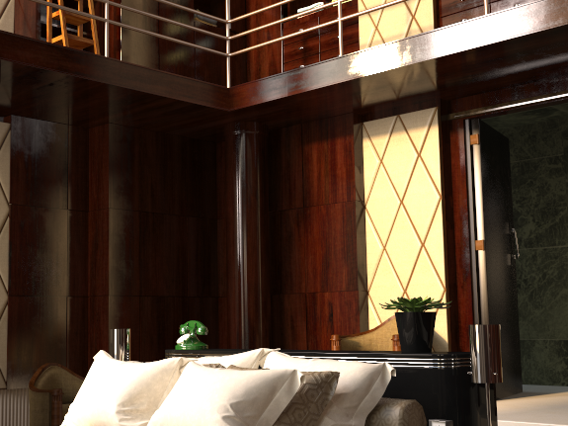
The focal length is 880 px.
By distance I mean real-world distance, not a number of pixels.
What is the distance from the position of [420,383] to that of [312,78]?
281cm

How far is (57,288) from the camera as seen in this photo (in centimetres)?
597

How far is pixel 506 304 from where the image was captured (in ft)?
19.5

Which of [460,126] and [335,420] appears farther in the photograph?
[460,126]

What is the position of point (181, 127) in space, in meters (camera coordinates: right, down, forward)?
(-0.75, -0.63, 6.34)

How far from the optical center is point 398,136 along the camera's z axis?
232 inches

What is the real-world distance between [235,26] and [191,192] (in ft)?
4.51

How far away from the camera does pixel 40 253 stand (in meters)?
5.88

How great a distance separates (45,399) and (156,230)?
1.77 metres

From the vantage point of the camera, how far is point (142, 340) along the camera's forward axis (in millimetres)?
6174

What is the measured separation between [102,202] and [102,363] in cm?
306

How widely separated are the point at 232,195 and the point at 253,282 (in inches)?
25.1

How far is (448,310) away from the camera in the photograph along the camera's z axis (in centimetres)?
557

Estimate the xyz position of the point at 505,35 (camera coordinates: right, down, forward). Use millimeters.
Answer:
(1138, -917, 4601)

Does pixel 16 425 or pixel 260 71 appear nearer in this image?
pixel 16 425

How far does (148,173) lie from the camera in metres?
6.37

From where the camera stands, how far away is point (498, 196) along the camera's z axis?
19.6 feet

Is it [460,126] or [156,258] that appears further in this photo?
[156,258]

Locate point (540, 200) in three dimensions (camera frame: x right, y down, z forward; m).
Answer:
(1.98, -0.10, 6.90)

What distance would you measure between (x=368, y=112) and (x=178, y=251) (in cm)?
175

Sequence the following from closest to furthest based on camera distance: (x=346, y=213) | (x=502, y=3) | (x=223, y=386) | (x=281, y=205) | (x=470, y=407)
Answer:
(x=223, y=386)
(x=470, y=407)
(x=502, y=3)
(x=346, y=213)
(x=281, y=205)

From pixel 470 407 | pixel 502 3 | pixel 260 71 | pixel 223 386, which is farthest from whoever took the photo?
pixel 260 71

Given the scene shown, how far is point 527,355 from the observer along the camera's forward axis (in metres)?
6.88
